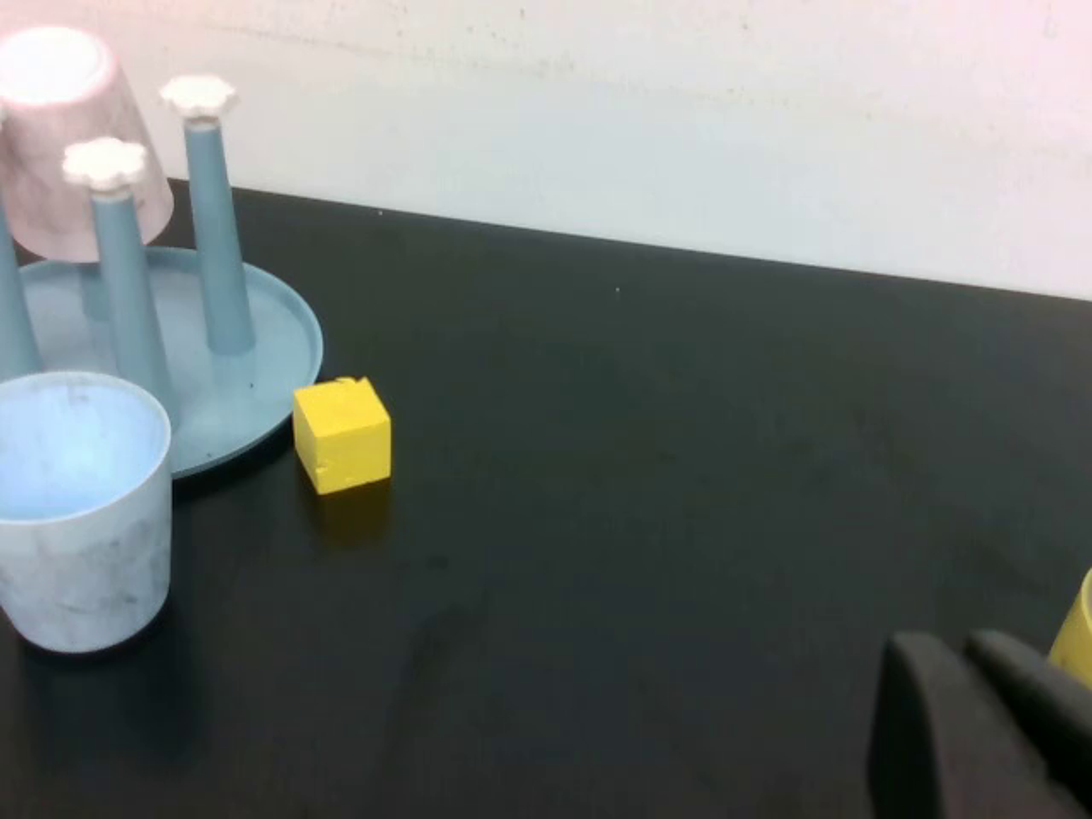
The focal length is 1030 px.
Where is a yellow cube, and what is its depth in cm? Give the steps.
Location: (338, 417)
Opposite edges: (330, 383), (356, 485)
Size in pixels = √((356 − 330)² + (485 − 383)²) = 105 px
True size ≈ 4.7 cm
Distance = focal length × true size / size in pixels = 1030 × 4.7 / 105 = 46.1 cm
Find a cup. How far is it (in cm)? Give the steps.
Location: (86, 439)
Opposite edges: (86, 372), (86, 650)
Size in pixels = 650 − 372 = 278 px
True size ≈ 9.9 cm
Distance = focal length × true size / size in pixels = 1030 × 9.9 / 278 = 36.7 cm
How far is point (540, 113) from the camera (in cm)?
61.8
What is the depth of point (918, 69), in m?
0.59
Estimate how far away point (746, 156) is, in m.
0.63
